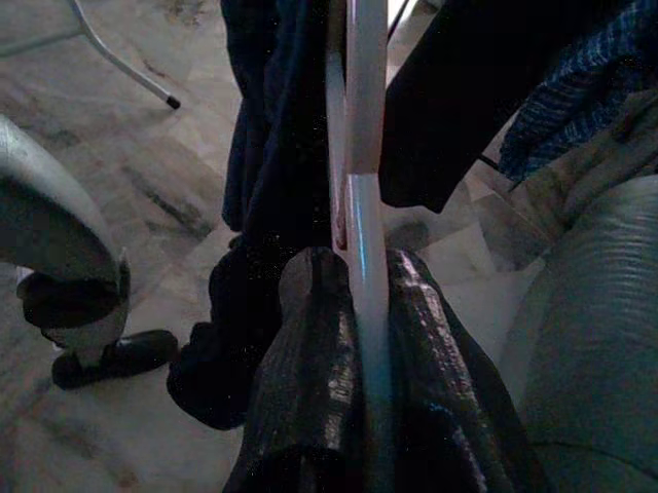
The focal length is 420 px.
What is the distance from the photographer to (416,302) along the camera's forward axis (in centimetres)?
6.7

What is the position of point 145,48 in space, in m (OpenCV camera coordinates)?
(-0.493, -0.514, 1.104)

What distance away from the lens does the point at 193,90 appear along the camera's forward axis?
42.30 inches

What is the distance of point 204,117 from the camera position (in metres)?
1.035

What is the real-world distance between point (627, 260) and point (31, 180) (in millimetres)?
681

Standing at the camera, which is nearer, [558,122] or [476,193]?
[558,122]

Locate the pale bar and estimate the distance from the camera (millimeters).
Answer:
[362, 258], 71 millimeters

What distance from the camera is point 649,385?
43.9 cm

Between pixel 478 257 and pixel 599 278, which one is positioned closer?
pixel 599 278

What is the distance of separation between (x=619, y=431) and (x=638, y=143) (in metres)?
0.697

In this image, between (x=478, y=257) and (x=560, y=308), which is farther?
(x=478, y=257)

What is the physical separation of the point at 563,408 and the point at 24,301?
0.566 m

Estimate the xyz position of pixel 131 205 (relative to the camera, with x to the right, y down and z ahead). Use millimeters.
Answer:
(-414, -72, 863)

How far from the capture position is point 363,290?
0.069m

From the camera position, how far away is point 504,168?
0.683 meters

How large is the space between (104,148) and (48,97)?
18.8 centimetres

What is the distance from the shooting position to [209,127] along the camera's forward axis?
1.023 metres

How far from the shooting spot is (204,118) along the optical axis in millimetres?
1033
